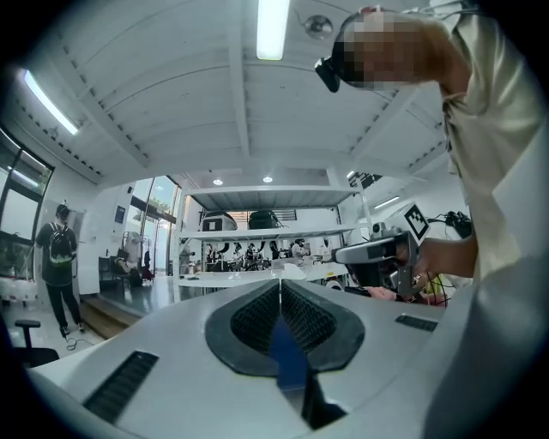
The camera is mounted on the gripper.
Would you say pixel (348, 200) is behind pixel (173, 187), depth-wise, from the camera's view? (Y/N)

N

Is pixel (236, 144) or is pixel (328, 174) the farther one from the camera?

pixel (328, 174)

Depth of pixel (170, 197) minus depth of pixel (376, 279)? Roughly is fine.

5.0 metres

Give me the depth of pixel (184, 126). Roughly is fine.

1.4 metres

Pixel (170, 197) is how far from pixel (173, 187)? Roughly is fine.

0.6 metres

